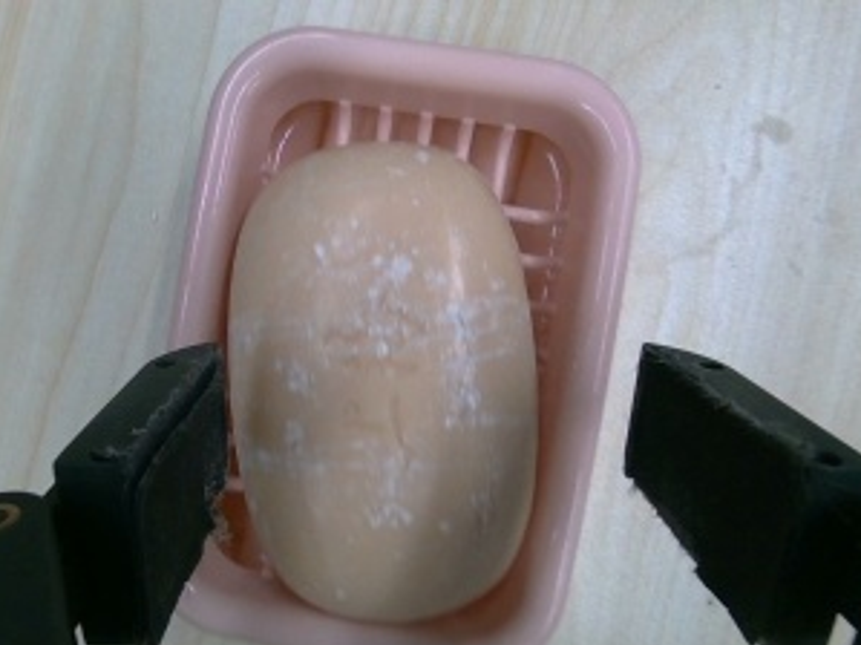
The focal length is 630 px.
**To pick up the oval peach soap bar, how wide is it across?
A. 0.8 cm
B. 2.9 cm
C. 1.5 cm
D. 5.6 cm**
D.

**What is the longest measurement of the oval peach soap bar?
A. 8.9 cm
B. 16.8 cm
C. 31.9 cm
D. 60.4 cm**
A.

**What's the z-distance of the oval peach soap bar from the camera?
A. 22.1 cm
B. 10.8 cm**
B.

